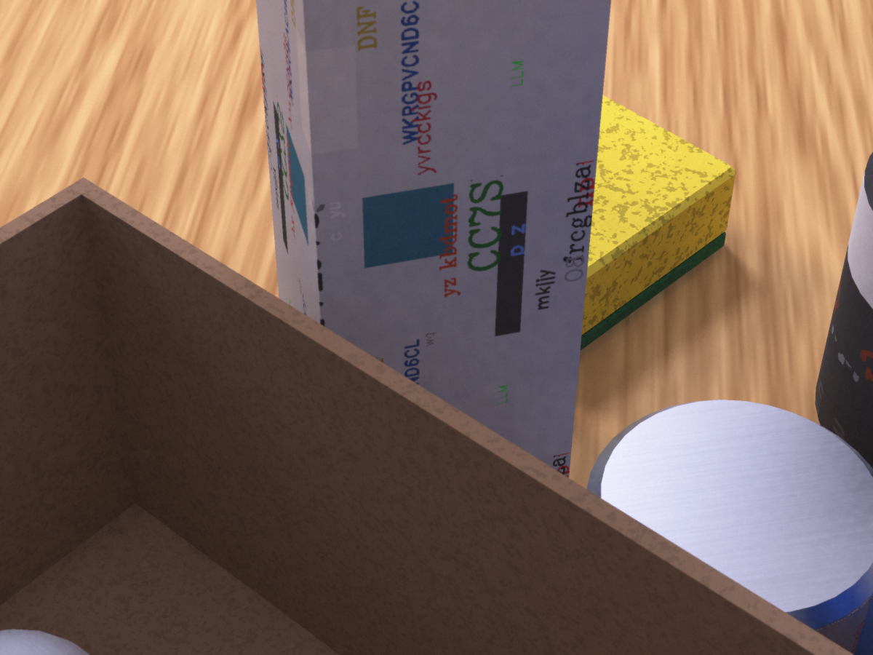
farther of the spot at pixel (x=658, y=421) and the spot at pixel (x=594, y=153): The spot at pixel (x=658, y=421)
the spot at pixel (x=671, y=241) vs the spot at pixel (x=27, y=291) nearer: The spot at pixel (x=27, y=291)
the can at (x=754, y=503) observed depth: 46.3cm
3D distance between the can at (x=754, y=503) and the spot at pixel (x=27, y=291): 20.1cm
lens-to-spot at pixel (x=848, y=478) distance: 47.0cm
